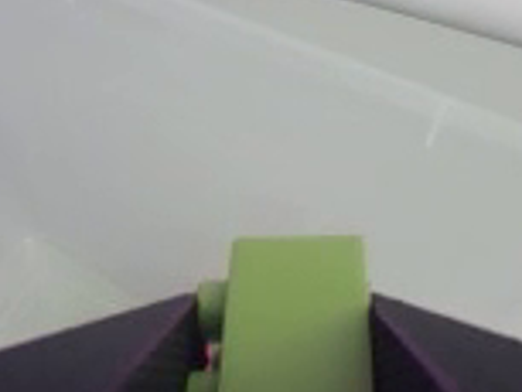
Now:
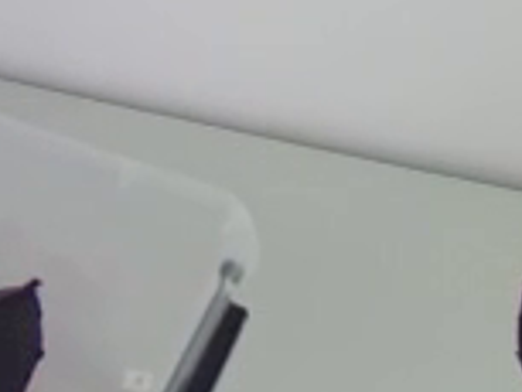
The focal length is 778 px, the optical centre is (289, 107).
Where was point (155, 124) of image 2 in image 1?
[379, 21]
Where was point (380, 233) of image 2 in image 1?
out of view
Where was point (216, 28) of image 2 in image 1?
out of view
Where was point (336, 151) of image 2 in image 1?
out of view
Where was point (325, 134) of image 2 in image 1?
out of view
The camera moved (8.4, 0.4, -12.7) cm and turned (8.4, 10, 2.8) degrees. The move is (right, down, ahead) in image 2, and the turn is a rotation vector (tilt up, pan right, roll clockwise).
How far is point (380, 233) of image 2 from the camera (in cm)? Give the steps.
Match in image 1: out of view, so can't triangulate
Depth ≈ 60.2 cm
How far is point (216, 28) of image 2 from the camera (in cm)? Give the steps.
Match in image 1: out of view, so can't triangulate
Depth ≈ 64.1 cm
